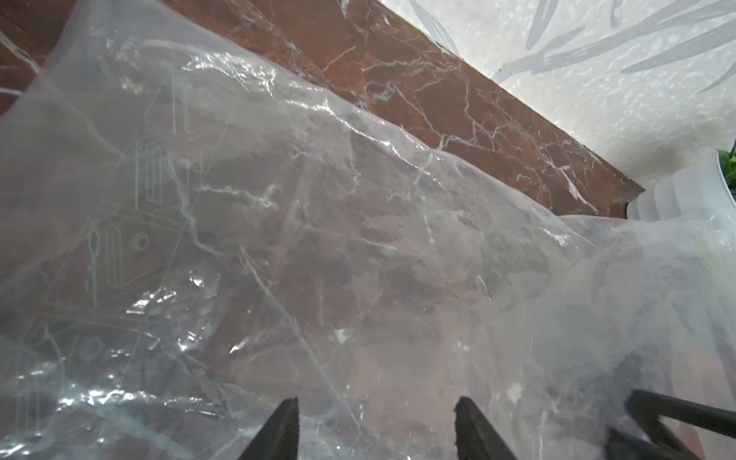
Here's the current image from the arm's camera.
Please tell me the depth of the spot at pixel [522, 423] as seen from the camera. I need it in centimetres. Digits only. Answer: 26.2
What's the depth of the spot at pixel [345, 323] in this frame? I need it in centimetres. Digits only. Answer: 22.4
For the log: distance between the spot at pixel [163, 188] and the spot at pixel [86, 143]? I need it in centimetres. Digits only. Answer: 4.7
The spot at pixel [86, 143] nearer to the lens than the spot at pixel [363, 179]? Write 1 for yes and 0 for no. Answer: 1
What's nearer the camera in this picture, the spot at pixel [163, 188] or the spot at pixel [564, 143]? Answer: spot at pixel [163, 188]
How far is it from the spot at pixel [218, 72] over to the spot at pixel [564, 143]? I need it in centimetres. Digits only. Answer: 46.2
So how far away from us is the spot at pixel [218, 72] in this picture? I need it in centimetres. Digits only. Answer: 24.8
Say how far the spot at pixel [345, 323] is from the spot at pixel [522, 423]. I need it in centimetres. Digits only. Answer: 18.3
